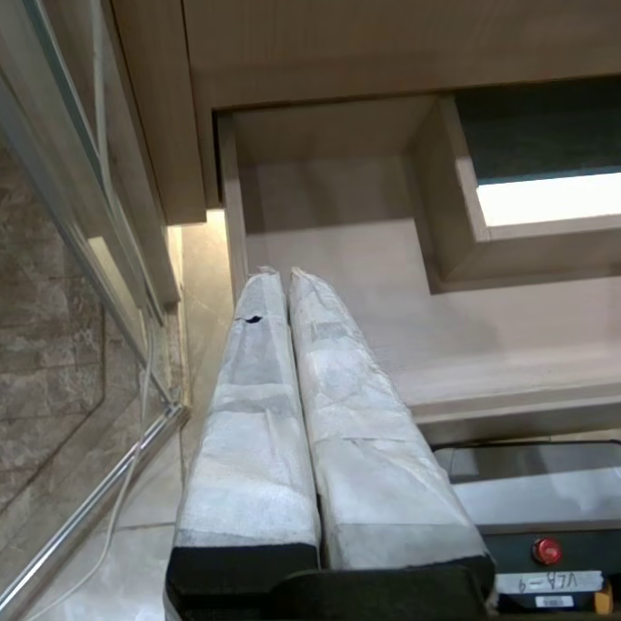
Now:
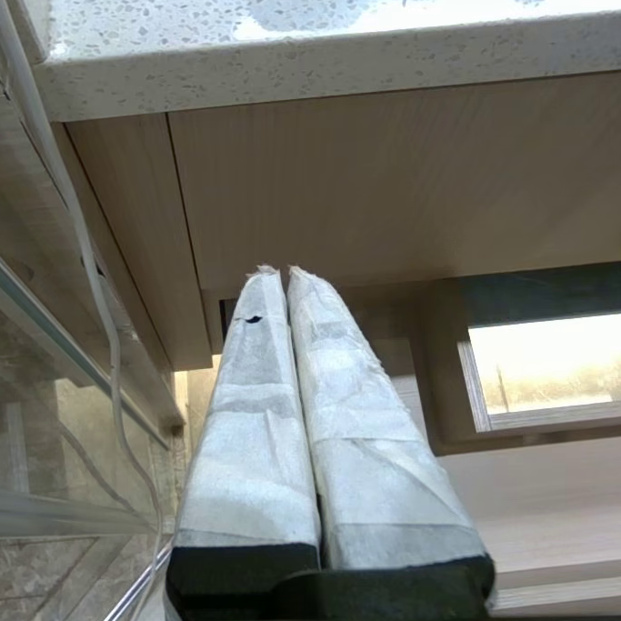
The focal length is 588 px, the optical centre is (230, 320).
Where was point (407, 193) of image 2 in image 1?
out of view
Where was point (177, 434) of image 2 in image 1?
[171, 311]
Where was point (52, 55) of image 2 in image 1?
out of view
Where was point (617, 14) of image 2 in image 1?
out of view
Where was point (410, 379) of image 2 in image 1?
[408, 227]
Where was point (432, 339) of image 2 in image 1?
[429, 175]
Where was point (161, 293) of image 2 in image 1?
[152, 88]
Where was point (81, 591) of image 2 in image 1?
[72, 465]
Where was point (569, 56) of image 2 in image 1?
out of view
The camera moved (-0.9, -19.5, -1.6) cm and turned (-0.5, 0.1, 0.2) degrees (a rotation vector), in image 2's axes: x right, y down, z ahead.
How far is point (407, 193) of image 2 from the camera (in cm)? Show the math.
Same point in image 1: out of view, so can't triangulate
Depth by eye ≈ 41.8 cm
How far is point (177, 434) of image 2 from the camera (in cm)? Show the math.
Same point in image 1: (171, 311)
Lens distortion: small
With the camera's turn undone = (171, 311) rotated by (0.5, -0.1, -0.2) degrees = (170, 306)
Shift in y = 306 - 434 = -128 px
Pixels from centre = 306 - 320 = -14 px
Depth = (focal length · move down - pixels from centre · move ahead) / shift = (588 · (-19.5) - (-14) · (-1.6)) / (-128) = (-11466 - 22.4) / (-128) = -11488.4 / (-128) = 89.8 cm
